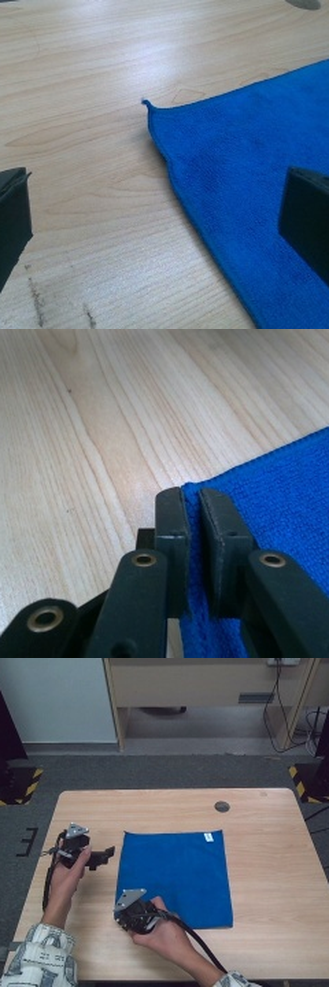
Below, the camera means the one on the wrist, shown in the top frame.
The camera sees the cloth @ <311, 123> at a depth of 253 millimeters.
Comparing how far point <273, 156> and point <3, 166> are from the camera, the nearer is point <3, 166>.
From point <273, 156> to the cloth @ <311, 123> it is 57 millimeters.
Of point <231, 276> and point <77, 121>, the camera is closer to point <231, 276>.
Point <321, 282> has a depth from the camera of 171 millimeters.
